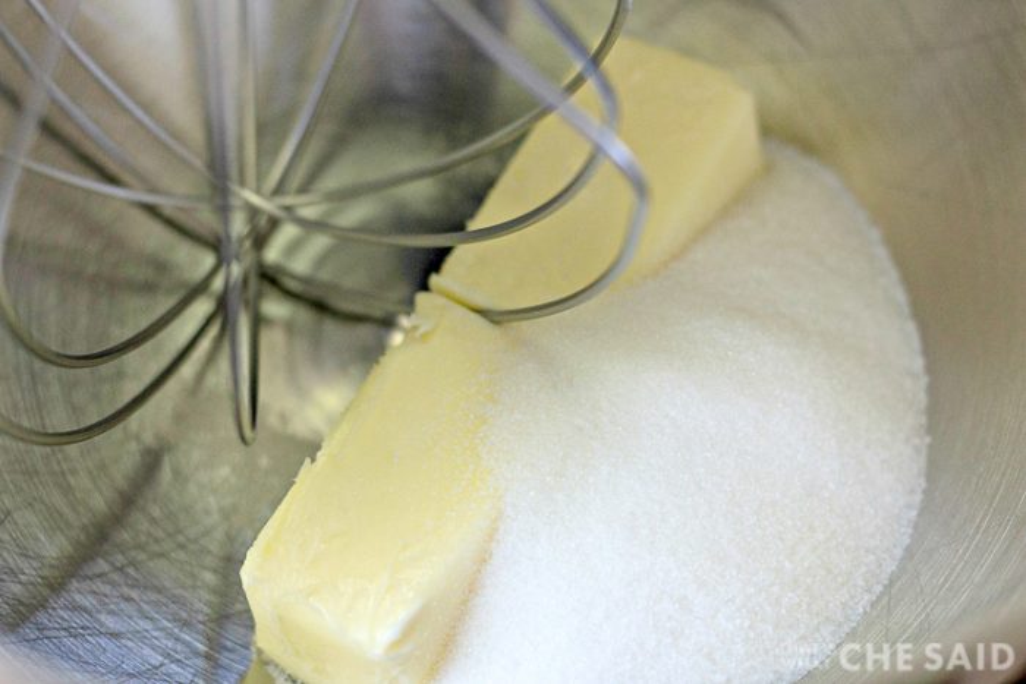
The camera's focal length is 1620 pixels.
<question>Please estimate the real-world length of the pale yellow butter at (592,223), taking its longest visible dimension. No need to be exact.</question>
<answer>72 millimetres</answer>
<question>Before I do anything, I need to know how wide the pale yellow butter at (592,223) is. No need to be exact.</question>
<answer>36 millimetres</answer>
